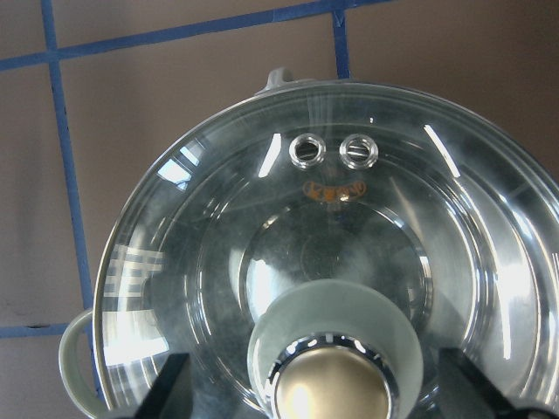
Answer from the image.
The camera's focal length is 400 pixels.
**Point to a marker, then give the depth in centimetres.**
I can't see the marker here.

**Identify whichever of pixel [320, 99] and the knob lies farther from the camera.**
pixel [320, 99]

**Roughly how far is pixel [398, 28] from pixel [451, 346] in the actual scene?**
22.9 centimetres

